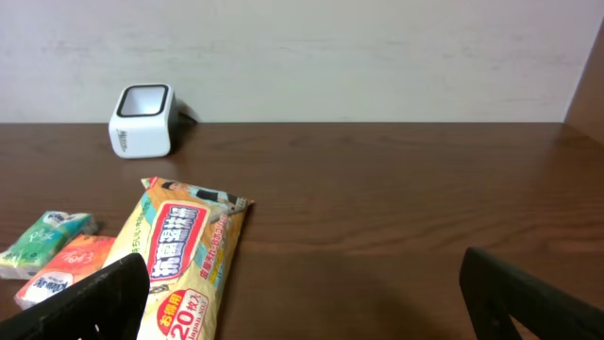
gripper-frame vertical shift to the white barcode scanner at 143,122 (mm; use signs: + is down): 56
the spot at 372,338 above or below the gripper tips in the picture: below
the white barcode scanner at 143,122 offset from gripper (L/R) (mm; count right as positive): -237
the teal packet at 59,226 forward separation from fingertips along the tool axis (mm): 177
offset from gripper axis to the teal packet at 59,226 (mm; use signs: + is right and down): (-239, 106)
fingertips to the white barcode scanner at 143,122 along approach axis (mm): 374
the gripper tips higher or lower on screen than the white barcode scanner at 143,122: lower
